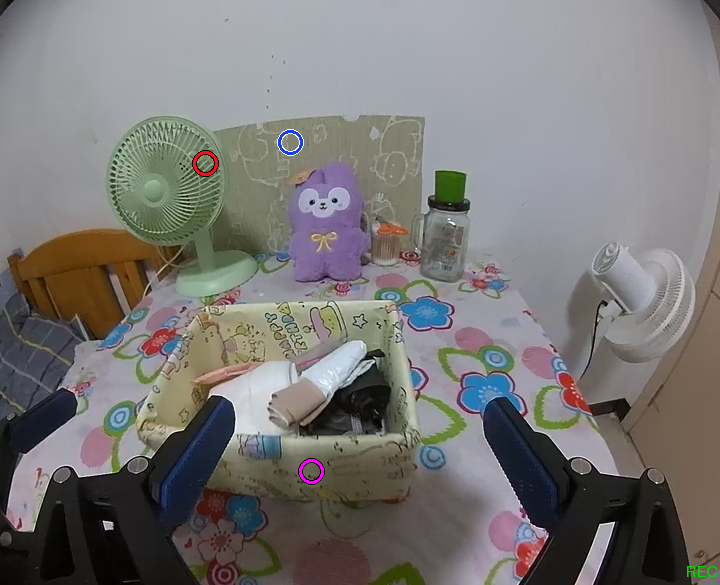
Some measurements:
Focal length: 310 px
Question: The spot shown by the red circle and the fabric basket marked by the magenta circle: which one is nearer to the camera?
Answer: fabric basket marked by the magenta circle

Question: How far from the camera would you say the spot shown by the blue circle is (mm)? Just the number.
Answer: 548

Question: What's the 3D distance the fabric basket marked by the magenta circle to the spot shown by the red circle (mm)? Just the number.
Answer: 411

